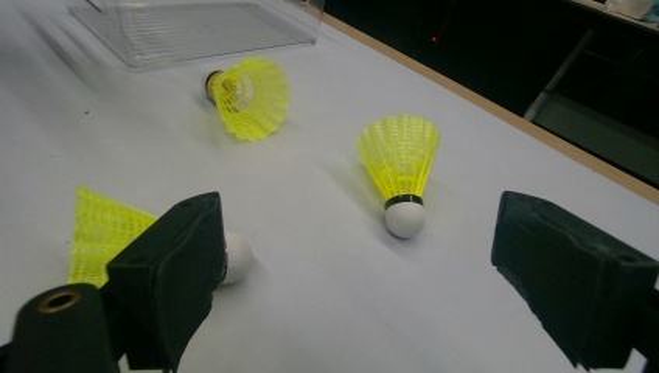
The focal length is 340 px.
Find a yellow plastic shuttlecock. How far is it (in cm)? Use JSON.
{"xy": [398, 139], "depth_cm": 23.7}
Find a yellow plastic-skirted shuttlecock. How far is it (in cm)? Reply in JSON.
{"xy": [111, 223], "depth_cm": 13.1}
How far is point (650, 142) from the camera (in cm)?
131.1
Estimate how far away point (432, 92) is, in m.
0.434
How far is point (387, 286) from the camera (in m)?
0.201
